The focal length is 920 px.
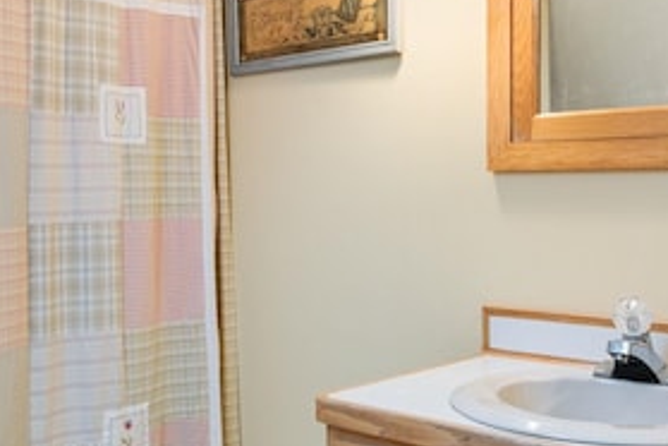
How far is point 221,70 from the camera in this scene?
7.84 feet

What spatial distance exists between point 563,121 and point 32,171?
3.71ft

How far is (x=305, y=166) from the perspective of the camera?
224cm

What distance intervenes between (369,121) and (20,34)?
0.79 meters

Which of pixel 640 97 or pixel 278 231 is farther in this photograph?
pixel 278 231

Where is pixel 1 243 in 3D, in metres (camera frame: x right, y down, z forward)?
(-0.71, 0.04, 1.94)

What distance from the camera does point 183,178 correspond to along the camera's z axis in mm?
2307

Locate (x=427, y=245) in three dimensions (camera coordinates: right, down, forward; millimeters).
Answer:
(202, 49, 2017)

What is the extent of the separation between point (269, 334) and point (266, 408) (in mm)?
192

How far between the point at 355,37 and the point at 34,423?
44.1 inches

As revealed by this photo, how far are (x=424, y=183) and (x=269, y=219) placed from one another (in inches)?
19.3

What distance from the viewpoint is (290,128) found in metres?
2.27

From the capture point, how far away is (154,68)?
224cm

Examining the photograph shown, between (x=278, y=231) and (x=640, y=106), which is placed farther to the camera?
(x=278, y=231)

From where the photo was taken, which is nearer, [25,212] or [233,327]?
[25,212]

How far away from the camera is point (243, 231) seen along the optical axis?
2398mm

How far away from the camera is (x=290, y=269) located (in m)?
2.29

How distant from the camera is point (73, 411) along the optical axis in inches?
82.4

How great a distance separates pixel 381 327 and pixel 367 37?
2.15ft

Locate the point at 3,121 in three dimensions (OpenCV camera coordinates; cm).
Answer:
(-71, -22, 194)

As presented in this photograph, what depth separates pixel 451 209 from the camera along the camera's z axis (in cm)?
197
